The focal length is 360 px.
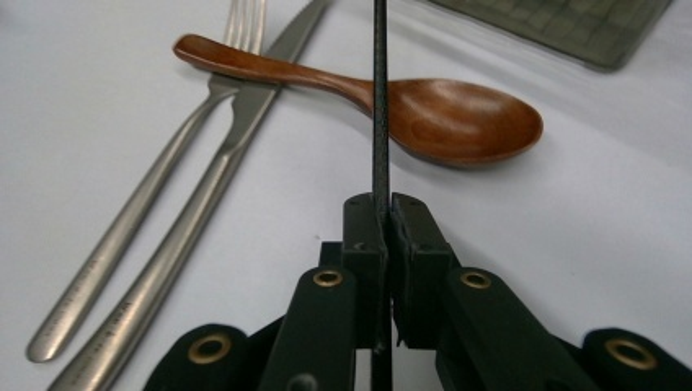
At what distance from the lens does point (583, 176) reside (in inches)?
5.48

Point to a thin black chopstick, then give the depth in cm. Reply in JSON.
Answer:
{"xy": [379, 98], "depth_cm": 11.7}

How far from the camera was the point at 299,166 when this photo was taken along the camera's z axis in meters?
0.153

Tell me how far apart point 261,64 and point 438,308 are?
146 millimetres

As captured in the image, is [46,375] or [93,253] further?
[93,253]

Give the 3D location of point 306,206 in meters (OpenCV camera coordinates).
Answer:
(-0.016, 0.004, 0.143)

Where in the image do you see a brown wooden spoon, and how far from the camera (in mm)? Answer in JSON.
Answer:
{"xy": [456, 118], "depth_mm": 142}

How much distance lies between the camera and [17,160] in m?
0.179

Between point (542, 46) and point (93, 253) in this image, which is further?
point (542, 46)

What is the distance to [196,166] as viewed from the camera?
0.528 feet

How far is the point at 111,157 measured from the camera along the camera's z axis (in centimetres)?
17.1

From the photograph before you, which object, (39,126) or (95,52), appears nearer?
(39,126)

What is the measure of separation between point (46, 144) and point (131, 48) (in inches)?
2.92

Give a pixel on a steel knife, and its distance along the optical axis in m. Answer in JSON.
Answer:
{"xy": [237, 139], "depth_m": 0.164}

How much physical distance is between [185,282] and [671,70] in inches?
8.93

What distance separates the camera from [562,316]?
114mm

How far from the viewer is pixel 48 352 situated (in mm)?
127

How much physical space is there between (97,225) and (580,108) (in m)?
0.216

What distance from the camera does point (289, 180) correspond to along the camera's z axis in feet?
0.495

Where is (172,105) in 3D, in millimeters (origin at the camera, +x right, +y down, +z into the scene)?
(-90, -47, 183)
